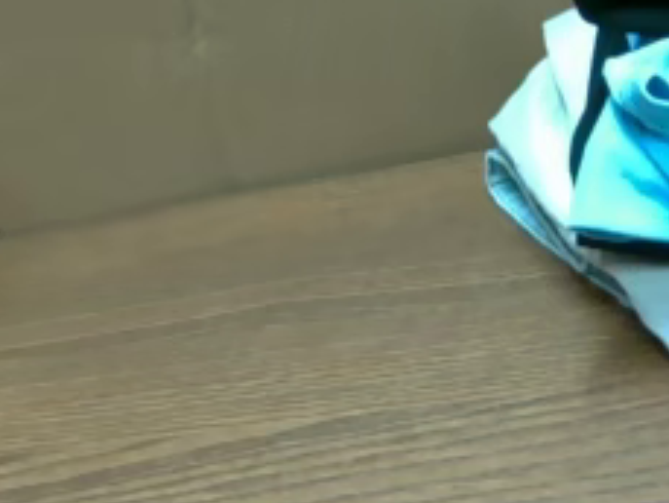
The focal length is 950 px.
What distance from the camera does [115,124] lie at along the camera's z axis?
620mm

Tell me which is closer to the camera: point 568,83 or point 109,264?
point 568,83

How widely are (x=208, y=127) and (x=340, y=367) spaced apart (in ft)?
0.787

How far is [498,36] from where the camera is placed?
1.939 feet

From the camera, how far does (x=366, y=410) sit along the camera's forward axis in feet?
1.353

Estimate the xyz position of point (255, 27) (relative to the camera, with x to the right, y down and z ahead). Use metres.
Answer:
(-0.050, -0.139, 0.585)

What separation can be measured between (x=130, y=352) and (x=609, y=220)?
0.253 meters

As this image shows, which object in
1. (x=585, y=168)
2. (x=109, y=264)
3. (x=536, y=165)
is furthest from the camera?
(x=109, y=264)

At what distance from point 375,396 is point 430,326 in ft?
0.179

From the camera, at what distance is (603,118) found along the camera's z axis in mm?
380

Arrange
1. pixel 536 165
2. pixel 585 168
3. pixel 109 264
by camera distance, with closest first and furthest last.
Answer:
pixel 585 168, pixel 536 165, pixel 109 264

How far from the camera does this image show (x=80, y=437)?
0.434m

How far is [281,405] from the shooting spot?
0.428 m

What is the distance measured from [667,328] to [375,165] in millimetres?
283

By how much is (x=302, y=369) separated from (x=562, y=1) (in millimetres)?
288

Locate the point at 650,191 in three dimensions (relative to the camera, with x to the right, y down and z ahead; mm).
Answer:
(117, -23, 365)

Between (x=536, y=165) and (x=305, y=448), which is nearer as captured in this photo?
(x=305, y=448)

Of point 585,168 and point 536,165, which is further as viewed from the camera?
point 536,165

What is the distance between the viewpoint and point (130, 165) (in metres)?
0.638

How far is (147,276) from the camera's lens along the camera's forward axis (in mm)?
566

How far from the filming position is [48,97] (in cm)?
61.0

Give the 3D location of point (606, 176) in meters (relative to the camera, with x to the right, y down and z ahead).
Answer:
(0.104, -0.029, 0.375)

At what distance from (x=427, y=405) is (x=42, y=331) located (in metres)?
0.238
